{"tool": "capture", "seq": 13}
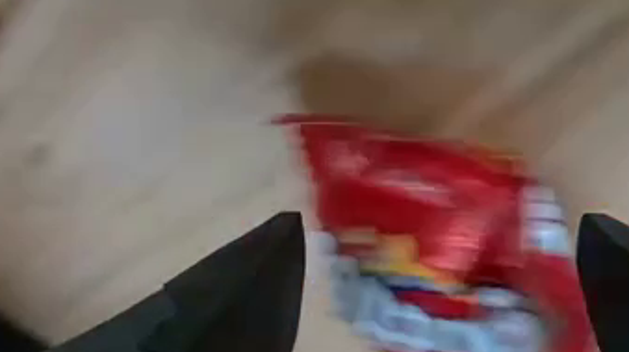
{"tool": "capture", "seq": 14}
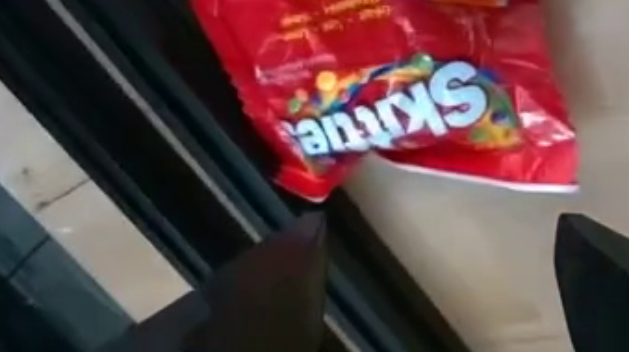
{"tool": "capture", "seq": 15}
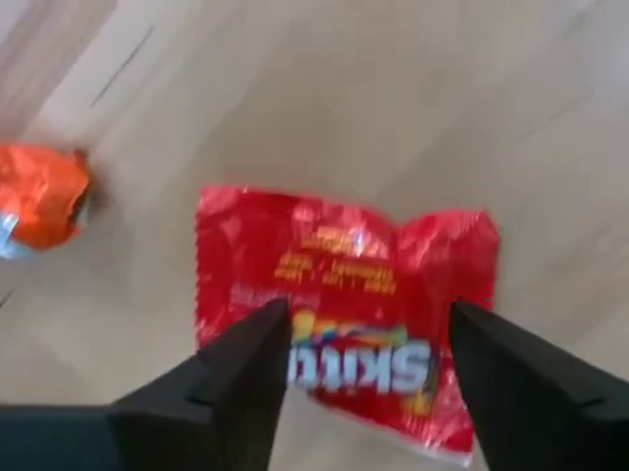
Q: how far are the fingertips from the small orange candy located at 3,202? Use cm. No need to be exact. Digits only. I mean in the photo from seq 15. 11
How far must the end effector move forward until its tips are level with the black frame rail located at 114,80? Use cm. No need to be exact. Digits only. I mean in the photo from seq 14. 7
